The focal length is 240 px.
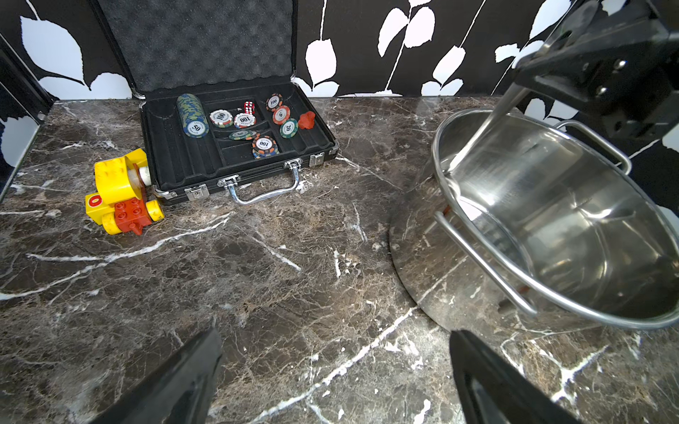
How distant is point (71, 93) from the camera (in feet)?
1.46

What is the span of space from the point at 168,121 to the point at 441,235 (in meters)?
0.47

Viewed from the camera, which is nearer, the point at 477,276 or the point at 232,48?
the point at 477,276

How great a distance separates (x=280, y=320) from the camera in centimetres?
29.4

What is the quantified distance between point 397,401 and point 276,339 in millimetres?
152

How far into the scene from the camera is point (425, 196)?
25.2cm

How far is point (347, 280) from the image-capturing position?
0.34 metres

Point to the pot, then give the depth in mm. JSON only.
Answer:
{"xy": [422, 256], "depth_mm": 276}

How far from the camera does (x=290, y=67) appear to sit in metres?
0.51

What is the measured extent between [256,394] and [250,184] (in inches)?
10.64

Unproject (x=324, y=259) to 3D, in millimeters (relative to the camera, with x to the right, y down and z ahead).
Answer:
(-13, 74, 348)

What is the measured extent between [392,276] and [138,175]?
0.39 metres

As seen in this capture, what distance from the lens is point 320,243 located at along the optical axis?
1.184 ft

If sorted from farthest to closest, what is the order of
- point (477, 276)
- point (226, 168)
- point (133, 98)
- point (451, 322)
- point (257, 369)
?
1. point (133, 98)
2. point (226, 168)
3. point (451, 322)
4. point (257, 369)
5. point (477, 276)

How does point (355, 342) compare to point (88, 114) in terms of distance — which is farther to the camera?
point (88, 114)

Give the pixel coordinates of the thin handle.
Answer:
(485, 125)

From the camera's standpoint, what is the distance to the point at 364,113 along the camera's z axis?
564 millimetres

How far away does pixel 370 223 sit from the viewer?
1.303 feet

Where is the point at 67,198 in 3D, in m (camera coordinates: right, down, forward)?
(-0.369, -0.009, 0.330)
